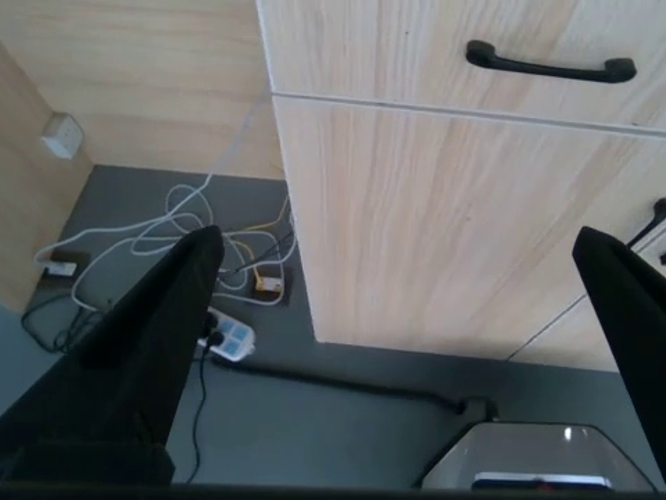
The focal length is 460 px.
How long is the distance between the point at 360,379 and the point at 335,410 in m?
0.08

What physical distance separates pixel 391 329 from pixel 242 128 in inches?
21.90

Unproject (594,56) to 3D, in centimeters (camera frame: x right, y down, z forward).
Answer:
(19.4, -14.3, 33.1)

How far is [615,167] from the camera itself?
42.4 centimetres

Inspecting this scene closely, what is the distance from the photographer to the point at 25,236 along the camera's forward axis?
3.435 ft

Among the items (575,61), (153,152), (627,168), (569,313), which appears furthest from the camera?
(153,152)

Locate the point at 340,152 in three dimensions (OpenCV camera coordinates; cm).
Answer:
(0.9, -9.6, 45.7)

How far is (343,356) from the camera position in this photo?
100.6 centimetres

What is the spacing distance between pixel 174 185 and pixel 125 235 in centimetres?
16.9

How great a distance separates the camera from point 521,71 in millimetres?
333

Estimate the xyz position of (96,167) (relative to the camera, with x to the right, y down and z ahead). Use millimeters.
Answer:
(-594, -209, 1227)

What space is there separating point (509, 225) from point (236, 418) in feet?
2.26

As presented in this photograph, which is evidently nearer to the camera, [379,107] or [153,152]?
[379,107]

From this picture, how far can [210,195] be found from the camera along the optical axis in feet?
3.88

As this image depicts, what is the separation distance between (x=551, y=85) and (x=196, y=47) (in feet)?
2.36

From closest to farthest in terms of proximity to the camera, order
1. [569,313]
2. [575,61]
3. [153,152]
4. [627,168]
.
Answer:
[575,61], [627,168], [569,313], [153,152]

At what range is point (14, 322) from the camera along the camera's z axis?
1.06m

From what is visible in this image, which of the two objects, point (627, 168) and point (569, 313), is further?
point (569, 313)

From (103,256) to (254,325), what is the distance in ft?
1.29

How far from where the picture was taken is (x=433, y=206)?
515mm

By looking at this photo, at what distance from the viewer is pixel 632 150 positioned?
40.3cm

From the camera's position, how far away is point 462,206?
0.51 metres

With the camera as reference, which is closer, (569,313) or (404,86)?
(404,86)
